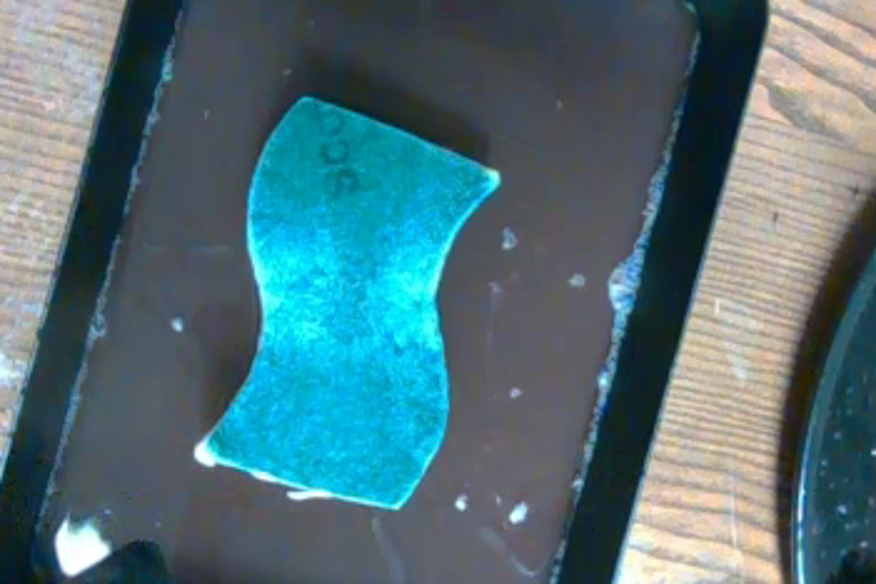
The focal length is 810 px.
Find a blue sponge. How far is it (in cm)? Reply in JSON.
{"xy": [350, 303], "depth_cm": 25.4}
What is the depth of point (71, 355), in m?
0.245
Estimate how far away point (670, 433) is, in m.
0.314
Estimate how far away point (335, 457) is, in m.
0.256
